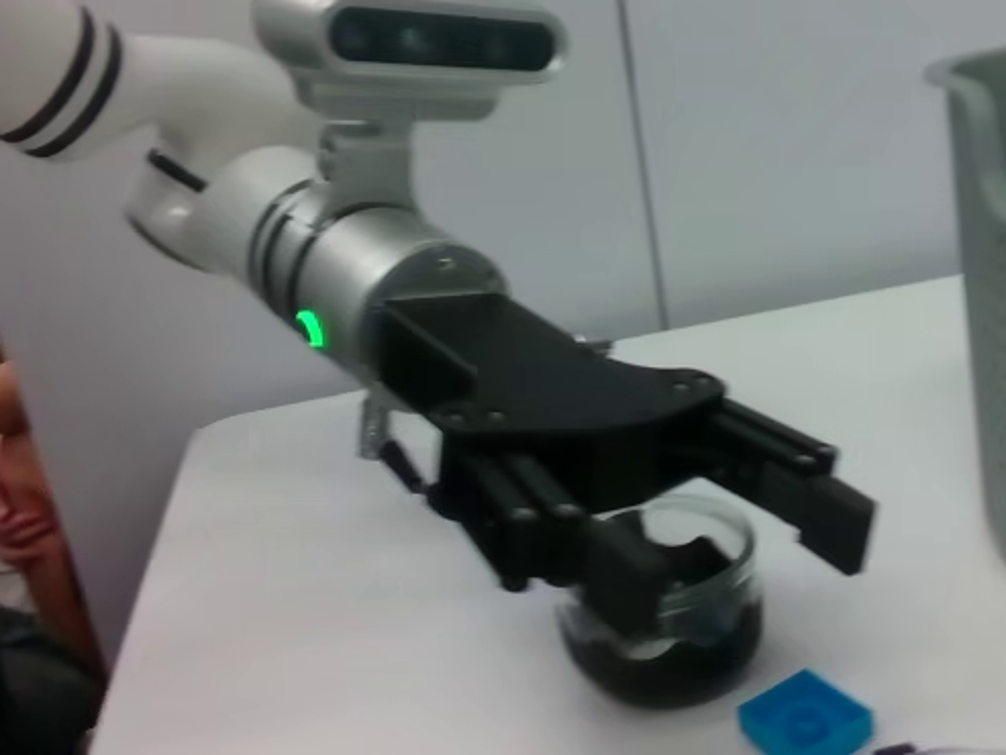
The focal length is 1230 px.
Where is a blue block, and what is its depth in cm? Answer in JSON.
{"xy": [800, 715], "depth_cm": 41.3}
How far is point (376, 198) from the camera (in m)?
0.437
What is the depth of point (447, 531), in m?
0.574
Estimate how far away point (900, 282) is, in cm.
83.0
